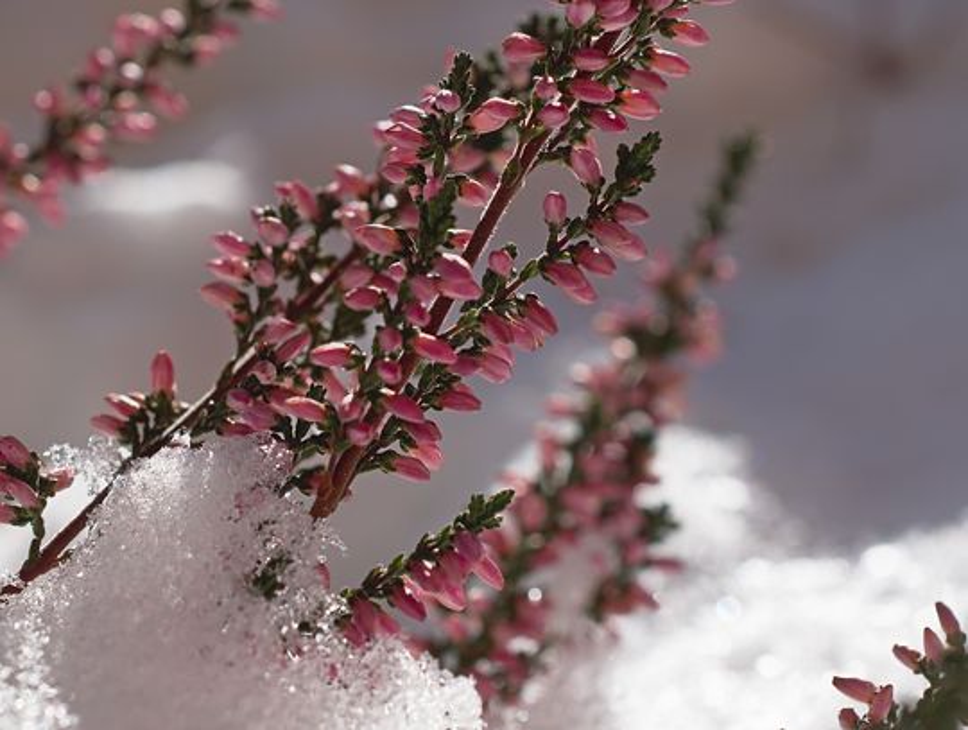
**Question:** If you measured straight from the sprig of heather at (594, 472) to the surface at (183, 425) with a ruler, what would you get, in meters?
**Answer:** 0.068m.

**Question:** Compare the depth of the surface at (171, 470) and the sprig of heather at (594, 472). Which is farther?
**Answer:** The sprig of heather at (594, 472).

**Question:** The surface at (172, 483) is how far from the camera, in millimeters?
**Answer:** 146mm.

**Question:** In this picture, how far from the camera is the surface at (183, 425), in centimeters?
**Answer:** 15.0cm.

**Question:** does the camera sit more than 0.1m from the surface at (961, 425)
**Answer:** Yes.

